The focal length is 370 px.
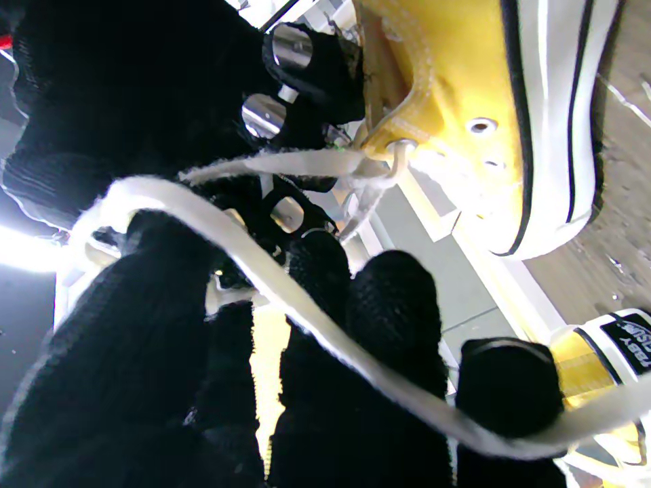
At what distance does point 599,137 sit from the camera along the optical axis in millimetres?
143

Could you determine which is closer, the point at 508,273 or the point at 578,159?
the point at 578,159

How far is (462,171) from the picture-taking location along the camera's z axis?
0.465ft

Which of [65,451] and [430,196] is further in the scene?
[430,196]

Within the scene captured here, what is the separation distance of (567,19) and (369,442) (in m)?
0.107

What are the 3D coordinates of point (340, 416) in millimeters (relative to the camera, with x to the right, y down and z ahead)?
(3, 37, 78)

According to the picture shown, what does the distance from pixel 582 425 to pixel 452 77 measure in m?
0.091

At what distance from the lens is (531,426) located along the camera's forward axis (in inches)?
3.18

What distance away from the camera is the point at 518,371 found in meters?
0.086

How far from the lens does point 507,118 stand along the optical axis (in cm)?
11.3

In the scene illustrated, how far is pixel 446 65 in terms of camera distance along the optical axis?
0.099 metres

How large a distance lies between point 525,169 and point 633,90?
0.116 ft

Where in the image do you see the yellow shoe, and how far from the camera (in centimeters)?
(468,89), 10.5 centimeters

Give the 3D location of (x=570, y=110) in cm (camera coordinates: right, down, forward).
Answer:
(7.6, -4.1, 11.5)

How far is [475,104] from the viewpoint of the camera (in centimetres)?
11.0

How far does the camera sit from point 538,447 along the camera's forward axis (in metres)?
0.080

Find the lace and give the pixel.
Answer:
(285,292)

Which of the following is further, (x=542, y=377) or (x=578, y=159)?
(x=578, y=159)
